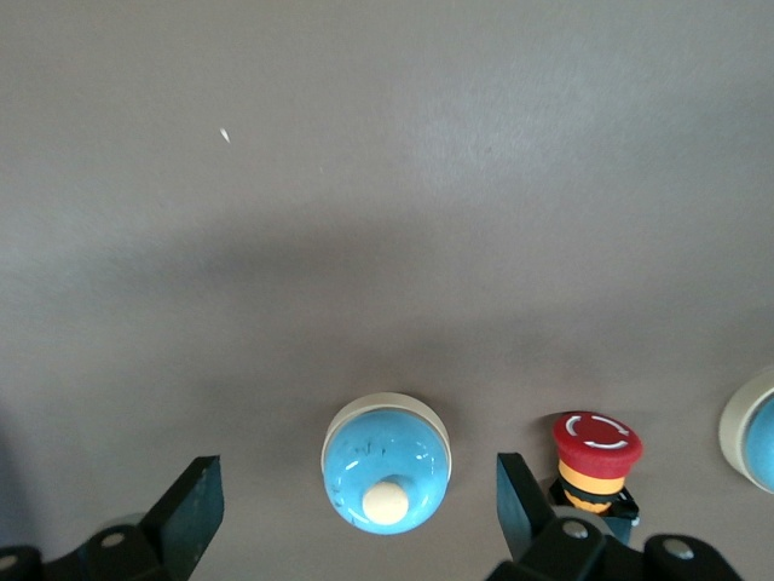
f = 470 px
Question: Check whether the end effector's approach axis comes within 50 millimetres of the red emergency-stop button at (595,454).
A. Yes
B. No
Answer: B

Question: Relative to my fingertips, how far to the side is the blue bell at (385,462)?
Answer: 9 millimetres to the right

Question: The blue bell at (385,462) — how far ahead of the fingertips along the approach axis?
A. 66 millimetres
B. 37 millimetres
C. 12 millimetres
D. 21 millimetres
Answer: B

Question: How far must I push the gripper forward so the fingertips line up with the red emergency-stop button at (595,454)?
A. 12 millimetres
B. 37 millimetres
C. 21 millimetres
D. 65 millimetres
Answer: B

